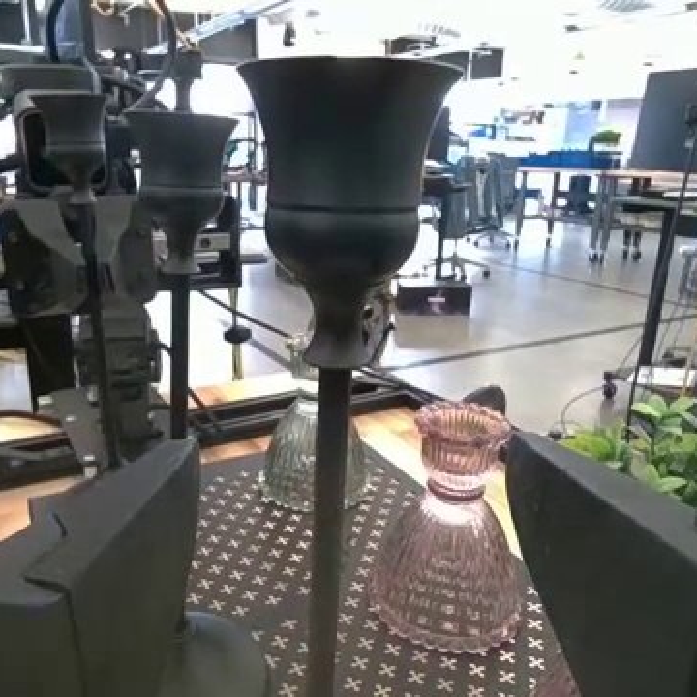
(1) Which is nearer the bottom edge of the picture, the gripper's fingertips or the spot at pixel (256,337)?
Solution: The gripper's fingertips are nearer the bottom of the picture than the spot at pixel (256,337).
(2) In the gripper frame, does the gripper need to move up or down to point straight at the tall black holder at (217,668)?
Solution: It's down.
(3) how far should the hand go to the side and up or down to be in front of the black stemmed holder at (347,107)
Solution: Shift 0.004 m left and 0.057 m up.
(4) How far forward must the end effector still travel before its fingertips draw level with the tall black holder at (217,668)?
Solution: Roughly 0.091 m.
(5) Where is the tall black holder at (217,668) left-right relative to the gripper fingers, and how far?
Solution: Looks like 0.042 m left.
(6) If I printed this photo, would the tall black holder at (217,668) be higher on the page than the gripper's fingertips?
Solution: No.
